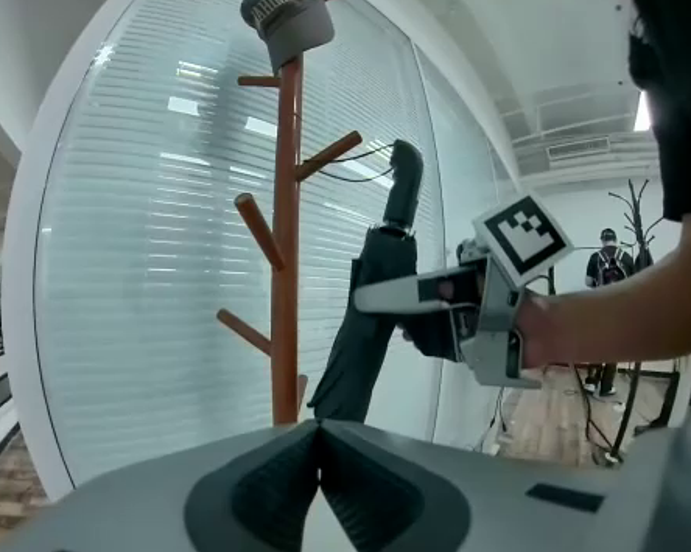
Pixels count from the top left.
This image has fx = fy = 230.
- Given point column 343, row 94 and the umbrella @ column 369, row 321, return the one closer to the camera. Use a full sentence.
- Between point column 343, row 94 and the umbrella @ column 369, row 321, the lens is nearest to the umbrella @ column 369, row 321.
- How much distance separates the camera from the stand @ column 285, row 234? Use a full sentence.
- The z-distance from the camera to the stand @ column 285, row 234 is 25.5 cm.
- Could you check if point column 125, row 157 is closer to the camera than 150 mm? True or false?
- False
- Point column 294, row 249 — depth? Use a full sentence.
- Seen from the camera, point column 294, row 249 lies at a depth of 25.8 cm.
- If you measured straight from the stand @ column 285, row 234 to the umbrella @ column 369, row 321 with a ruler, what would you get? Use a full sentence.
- The distance from the stand @ column 285, row 234 to the umbrella @ column 369, row 321 is 13.1 cm.
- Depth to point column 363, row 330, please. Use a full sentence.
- Seen from the camera, point column 363, row 330 lies at a depth of 22.9 cm.
